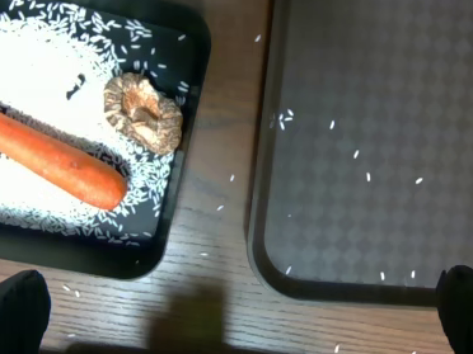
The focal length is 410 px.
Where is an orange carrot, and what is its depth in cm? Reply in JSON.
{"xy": [70, 169], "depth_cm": 27.5}
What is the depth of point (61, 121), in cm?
29.6
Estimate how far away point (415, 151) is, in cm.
32.9
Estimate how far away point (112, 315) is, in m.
0.311
